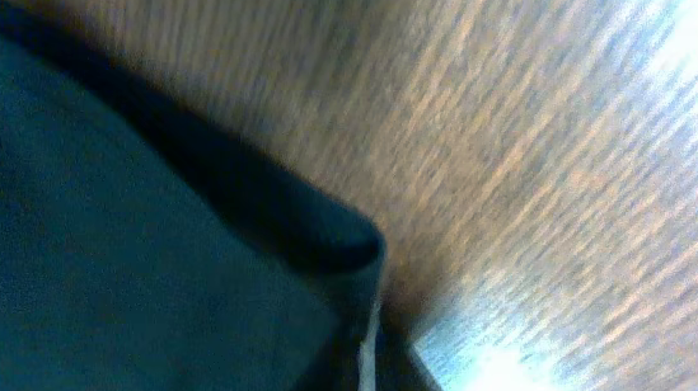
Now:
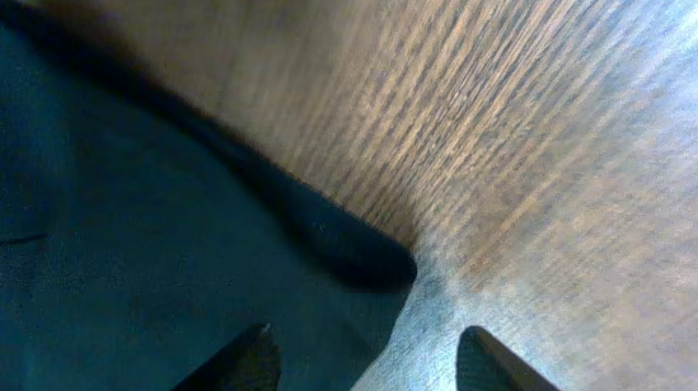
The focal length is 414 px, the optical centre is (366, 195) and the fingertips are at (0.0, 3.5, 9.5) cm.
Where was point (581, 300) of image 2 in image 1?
[590, 286]
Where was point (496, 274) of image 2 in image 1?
[480, 256]
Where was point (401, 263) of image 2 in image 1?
[365, 238]
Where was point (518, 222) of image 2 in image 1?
[502, 185]
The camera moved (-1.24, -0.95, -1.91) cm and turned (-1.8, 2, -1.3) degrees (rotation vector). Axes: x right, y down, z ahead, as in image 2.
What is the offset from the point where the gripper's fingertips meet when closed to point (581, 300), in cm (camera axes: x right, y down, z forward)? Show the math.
Match in image 1: (590, 286)
Lens distortion: small
Without the rotation = (590, 286) rotated by (1.8, -2, 1.3) degrees = (568, 276)
Shift in y = 276 - 300 = -24 px
Pixels from centre = 276 - 195 = 81 px
Depth = (focal length * move down - pixels from centre * move ahead) / shift = (414 * (-0.95) - 81 * (-1.91)) / (-24) = (-393.3 - (-154.71)) / (-24) = -238.59 / (-24) = 9.9 cm
Right of the camera = (x - centre x) * depth / focal length = (581 - 366) * 9.9 / 414 = 5.1 cm
Down from the camera = (y - centre y) * depth / focal length = (300 - 195) * 9.9 / 414 = 2.5 cm
Offset = (right, down, depth) - fingertips = (5.1, 2.5, 9.9) - (0.0, 3.5, 9.5) = (5.1, -1.0, 0.4) cm
If I closed now, would that point be between the fingertips? no
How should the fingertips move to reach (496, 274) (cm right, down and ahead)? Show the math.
Match in image 1: (480, 256)
Lens distortion: small
Without the rotation = (480, 256) rotated by (1.8, -2, 1.3) degrees = (463, 245)
Shift in x = 463 - 496 = -33 px
Pixels from centre = 463 - 366 = 97 px
Depth = (focal length * move right - pixels from centre * move ahead) / shift = (414 * (-1.24) - 97 * (-1.91)) / (-33) = (-513.36 - (-185.27)) / (-33) = -328.09 / (-33) = 9.9 cm
Right of the camera = (x - centre x) * depth / focal length = (496 - 366) * 9.9 / 414 = 3.1 cm
Down from the camera = (y - centre y) * depth / focal length = (274 - 195) * 9.9 / 414 = 1.9 cm
Offset = (right, down, depth) - fingertips = (3.1, 1.9, 9.9) - (0.0, 3.5, 9.5) = (3.1, -1.6, 0.4) cm
If I closed now, would that point be between the fingertips? maybe
